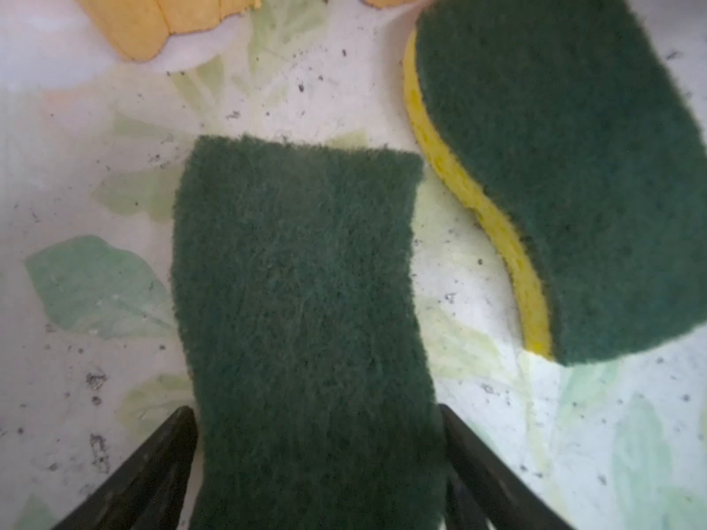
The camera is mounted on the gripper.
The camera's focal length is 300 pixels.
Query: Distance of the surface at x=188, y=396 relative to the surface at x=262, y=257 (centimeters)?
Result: 5.4 cm
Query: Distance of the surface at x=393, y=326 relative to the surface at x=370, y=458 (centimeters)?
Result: 3.3 cm
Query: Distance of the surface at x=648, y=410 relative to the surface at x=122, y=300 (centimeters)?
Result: 18.7 cm
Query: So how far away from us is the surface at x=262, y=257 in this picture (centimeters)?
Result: 7.9 cm
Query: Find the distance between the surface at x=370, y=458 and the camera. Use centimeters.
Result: 8.1 cm
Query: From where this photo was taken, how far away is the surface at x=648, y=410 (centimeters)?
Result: 12.2 cm
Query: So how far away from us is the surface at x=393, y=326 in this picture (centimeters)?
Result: 8.3 cm
